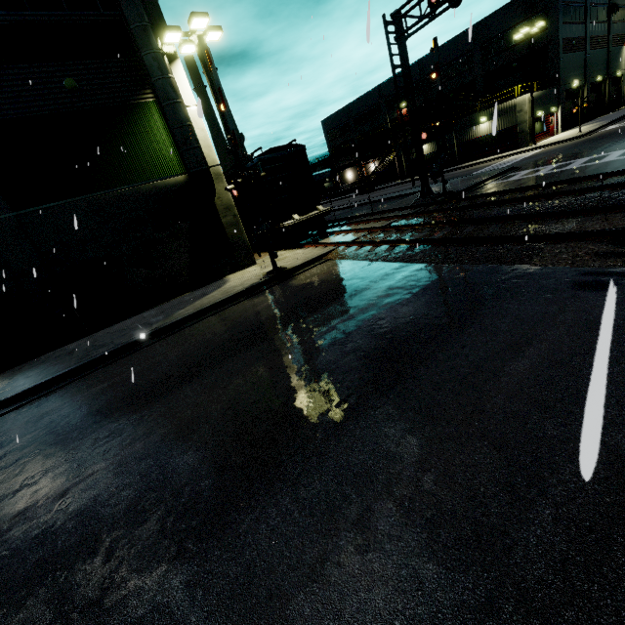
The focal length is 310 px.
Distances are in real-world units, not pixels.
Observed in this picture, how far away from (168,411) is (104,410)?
6.34ft

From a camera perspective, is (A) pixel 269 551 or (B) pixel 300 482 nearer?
(A) pixel 269 551

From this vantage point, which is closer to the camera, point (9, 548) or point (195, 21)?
point (9, 548)

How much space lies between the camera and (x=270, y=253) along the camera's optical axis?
12.7 meters

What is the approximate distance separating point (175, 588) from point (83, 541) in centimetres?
163

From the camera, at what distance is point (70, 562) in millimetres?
3404

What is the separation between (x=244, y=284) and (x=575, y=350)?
10681 millimetres

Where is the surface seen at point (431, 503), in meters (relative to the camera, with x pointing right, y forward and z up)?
(1.07, 2.82, -1.73)

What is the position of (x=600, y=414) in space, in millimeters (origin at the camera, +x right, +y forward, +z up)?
(390, 424, -138)

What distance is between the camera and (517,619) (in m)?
2.00

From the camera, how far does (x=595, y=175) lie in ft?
36.2

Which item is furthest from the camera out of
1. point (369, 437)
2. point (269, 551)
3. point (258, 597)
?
point (369, 437)

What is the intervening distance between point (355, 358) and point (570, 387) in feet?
9.48

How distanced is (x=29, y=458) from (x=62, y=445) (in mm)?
574

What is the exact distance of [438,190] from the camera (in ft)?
70.4

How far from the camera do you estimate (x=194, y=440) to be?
185 inches

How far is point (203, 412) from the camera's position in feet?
17.6

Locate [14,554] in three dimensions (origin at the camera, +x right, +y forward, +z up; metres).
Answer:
(-3.59, 3.76, -2.91)

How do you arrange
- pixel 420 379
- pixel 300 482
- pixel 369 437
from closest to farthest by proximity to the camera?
1. pixel 300 482
2. pixel 369 437
3. pixel 420 379

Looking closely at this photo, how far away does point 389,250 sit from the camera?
1101 centimetres

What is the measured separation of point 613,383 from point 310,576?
368 cm

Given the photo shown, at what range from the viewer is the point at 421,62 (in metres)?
44.9

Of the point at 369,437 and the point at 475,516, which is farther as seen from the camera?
the point at 369,437
